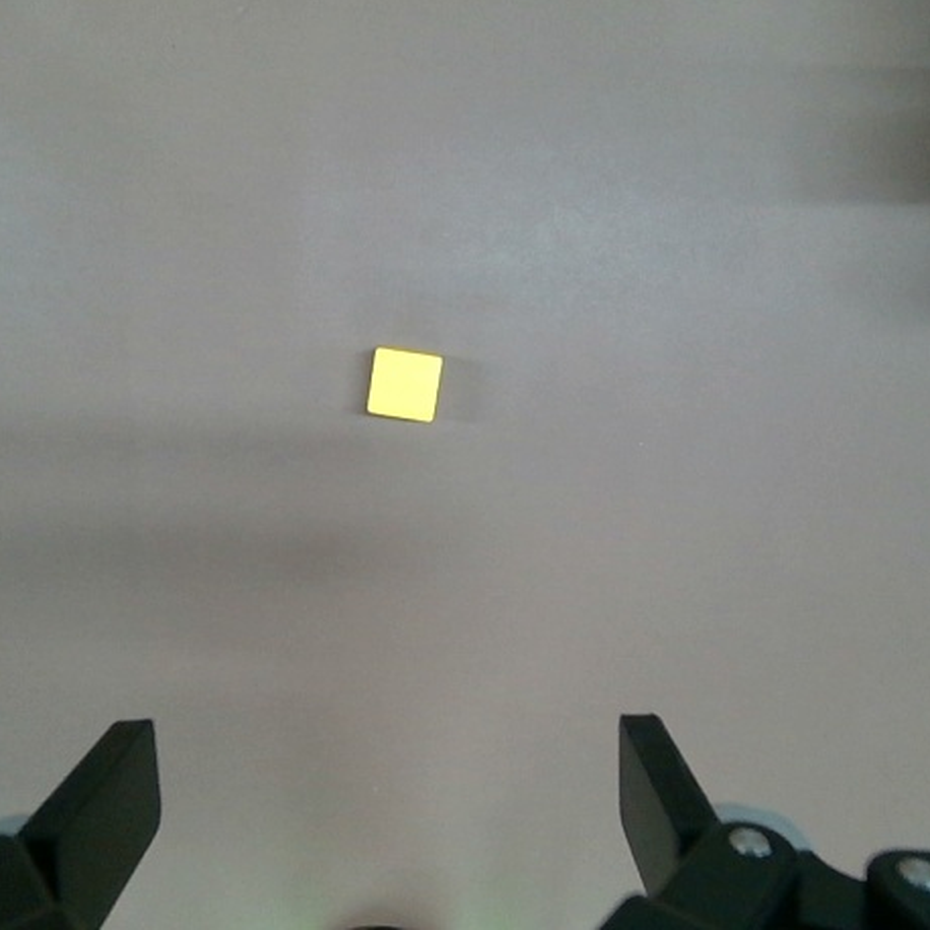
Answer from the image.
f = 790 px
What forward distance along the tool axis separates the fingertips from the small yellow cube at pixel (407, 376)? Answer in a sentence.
Projected onto the approach axis, the distance from the fingertips to the small yellow cube at pixel (407, 376) comes to 43.1 cm.
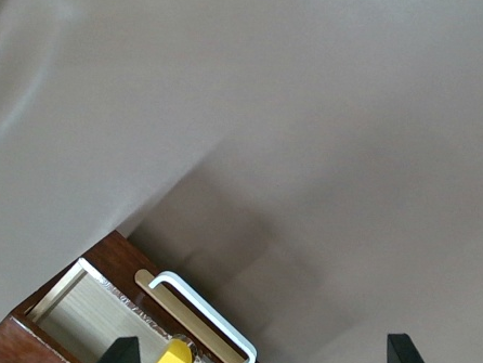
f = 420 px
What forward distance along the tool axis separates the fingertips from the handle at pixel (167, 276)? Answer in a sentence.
Projected onto the approach axis, the distance from the fingertips to the handle at pixel (167, 276) comes to 33.2 cm.
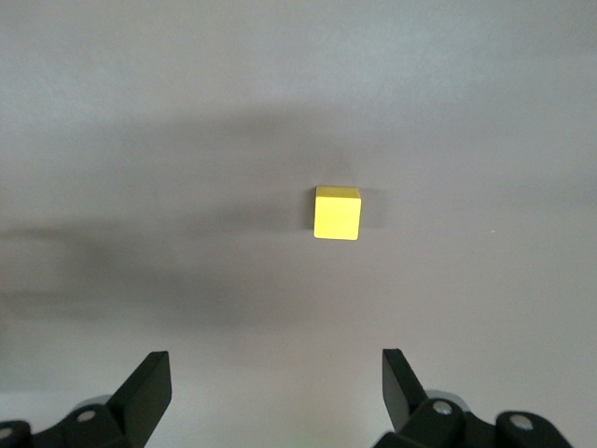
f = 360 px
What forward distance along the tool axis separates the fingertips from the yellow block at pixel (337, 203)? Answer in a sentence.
Projected onto the approach axis, the distance from the fingertips to the yellow block at pixel (337, 203) comes to 23.7 cm.
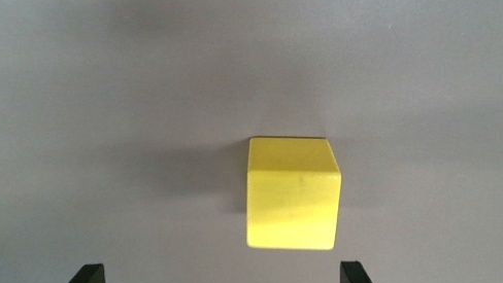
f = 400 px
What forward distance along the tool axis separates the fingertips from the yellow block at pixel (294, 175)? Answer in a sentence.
Projected onto the approach axis, the distance from the fingertips to the yellow block at pixel (294, 175) comes to 4.5 cm.
